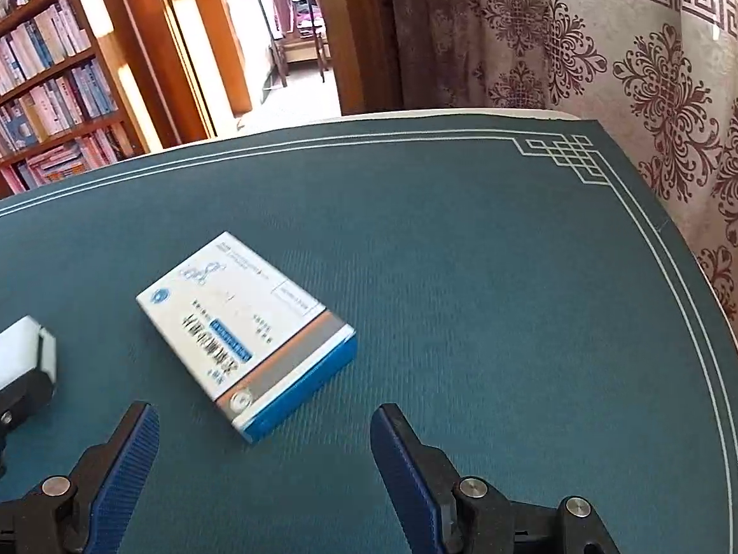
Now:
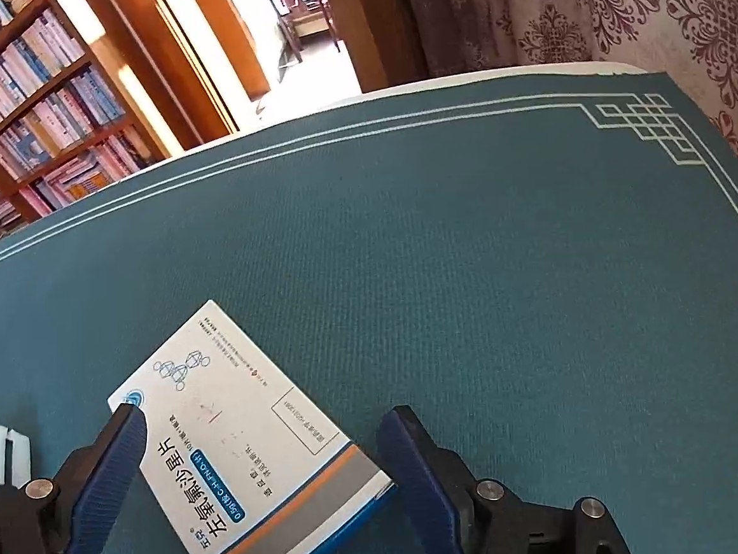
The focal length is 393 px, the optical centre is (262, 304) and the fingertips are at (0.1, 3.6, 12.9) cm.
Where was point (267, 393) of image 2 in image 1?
[269, 283]
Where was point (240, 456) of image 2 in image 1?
[249, 320]
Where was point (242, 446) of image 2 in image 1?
[250, 314]
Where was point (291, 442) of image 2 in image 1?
[286, 310]
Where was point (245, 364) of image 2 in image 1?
[252, 267]
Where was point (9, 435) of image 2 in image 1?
[41, 332]
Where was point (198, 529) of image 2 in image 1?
[214, 371]
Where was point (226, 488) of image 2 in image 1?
[238, 341]
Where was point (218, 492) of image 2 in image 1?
[232, 344]
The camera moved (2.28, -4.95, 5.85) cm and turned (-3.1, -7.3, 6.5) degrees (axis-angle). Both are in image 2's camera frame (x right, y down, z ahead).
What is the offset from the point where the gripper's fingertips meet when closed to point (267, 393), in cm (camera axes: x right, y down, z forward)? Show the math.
Same point in image 1: (269, 283)
Lens distortion: small
With the camera's turn undone = (269, 283) rotated by (3.1, 7.3, -6.5) degrees = (316, 258)
Shift in y = 258 - 393 = -135 px
Pixels from centre = 258 - 304 = -46 px
Depth = (focal length · move down - pixels from centre · move ahead) / shift = (393 · (-4.95) - (-46) · 5.85) / (-135) = (-1945.35 - (-269.1)) / (-135) = -1676.25 / (-135) = 12.4 cm
Right of the camera = (x - centre x) · depth / focal length = (267 - 262) · 12.4 / 393 = 0.2 cm
Down from the camera = (y - centre y) · depth / focal length = (393 - 304) · 12.4 / 393 = 2.8 cm
From the fingertips = (right, down, depth) - fingertips = (0.2, 2.8, 12.4) - (0.1, 3.6, 12.9) = (0.1, -0.8, -0.5) cm
Would closing now pinch that exact spot? yes
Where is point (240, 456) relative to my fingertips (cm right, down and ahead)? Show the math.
Same point in image 1: (249, 320)
Lens distortion: small
With the camera's turn undone = (249, 320) rotated by (3.1, 7.3, -6.5) degrees = (300, 297)
Shift in y = 297 - 456 = -159 px
Pixels from centre = 297 - 304 = -7 px
Depth = (focal length · move down - pixels from centre · move ahead) / shift = (393 · (-4.95) - (-7) · 5.85) / (-159) = (-1945.35 - (-40.95)) / (-159) = -1904.4 / (-159) = 12.0 cm
Right of the camera ≈ -0.7 cm
Down from the camera ≈ 4.9 cm
From the fingertips = (right, down, depth) - fingertips = (-0.7, 4.9, 12.0) - (0.1, 3.6, 12.9) = (-0.8, 1.3, -0.9) cm
Would closing now pinch that exact spot? yes
